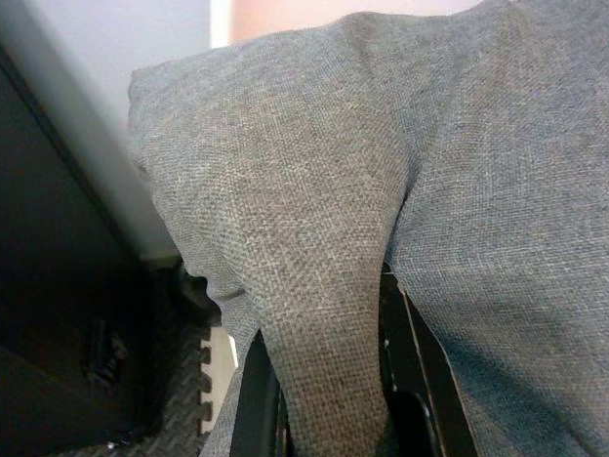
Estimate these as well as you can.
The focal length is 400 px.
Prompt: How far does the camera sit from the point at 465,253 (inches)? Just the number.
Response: 3.6

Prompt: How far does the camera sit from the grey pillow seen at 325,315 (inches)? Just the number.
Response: 2.5

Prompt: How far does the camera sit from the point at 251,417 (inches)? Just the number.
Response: 2.5

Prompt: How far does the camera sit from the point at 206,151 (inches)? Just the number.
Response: 3.6

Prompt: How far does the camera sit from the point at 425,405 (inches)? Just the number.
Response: 2.4

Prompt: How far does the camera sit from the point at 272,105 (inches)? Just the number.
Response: 3.9

